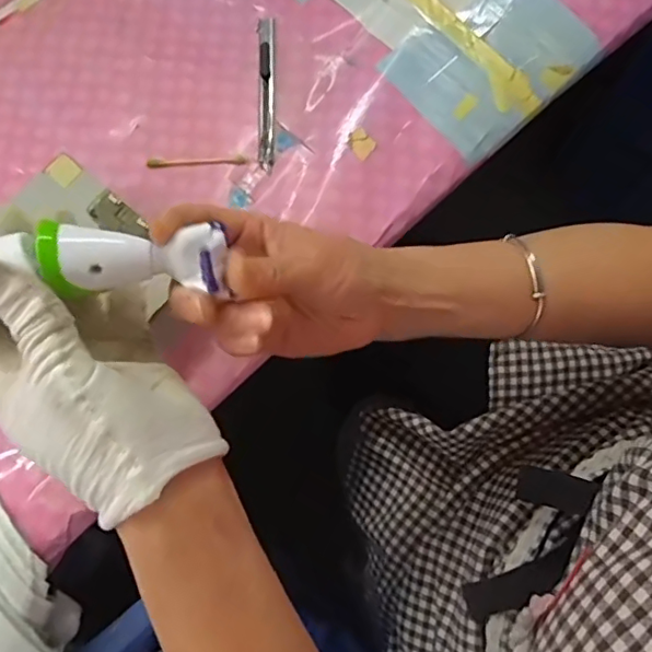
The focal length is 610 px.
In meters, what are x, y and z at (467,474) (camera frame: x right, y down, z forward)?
(0.121, 0.126, 0.520)

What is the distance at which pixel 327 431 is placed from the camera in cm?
73.7

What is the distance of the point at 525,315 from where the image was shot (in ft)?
1.18

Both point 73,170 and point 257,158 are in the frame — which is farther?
point 257,158

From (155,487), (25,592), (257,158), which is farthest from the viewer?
(257,158)

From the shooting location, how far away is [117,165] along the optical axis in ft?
1.47

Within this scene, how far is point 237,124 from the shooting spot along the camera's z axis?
0.45 meters

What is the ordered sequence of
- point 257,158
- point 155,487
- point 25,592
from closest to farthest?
point 155,487 < point 25,592 < point 257,158

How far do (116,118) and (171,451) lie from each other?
0.31 metres

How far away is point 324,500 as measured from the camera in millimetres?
720

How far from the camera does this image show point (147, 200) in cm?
44.2

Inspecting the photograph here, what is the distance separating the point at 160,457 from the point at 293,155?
272 millimetres

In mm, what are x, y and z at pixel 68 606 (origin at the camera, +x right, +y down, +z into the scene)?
(-180, 196, 426)

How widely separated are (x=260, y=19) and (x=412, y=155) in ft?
0.54

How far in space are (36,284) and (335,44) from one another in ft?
1.07

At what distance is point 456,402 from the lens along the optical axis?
0.74m

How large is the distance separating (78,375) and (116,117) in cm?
28.7

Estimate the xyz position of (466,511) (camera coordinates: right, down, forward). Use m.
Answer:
(0.116, 0.152, 0.501)

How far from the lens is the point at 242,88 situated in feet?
1.50

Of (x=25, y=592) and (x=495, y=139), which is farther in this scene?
(x=495, y=139)

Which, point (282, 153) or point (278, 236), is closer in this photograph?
point (278, 236)

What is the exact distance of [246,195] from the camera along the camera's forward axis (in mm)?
436

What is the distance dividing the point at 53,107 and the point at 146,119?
7.0 centimetres
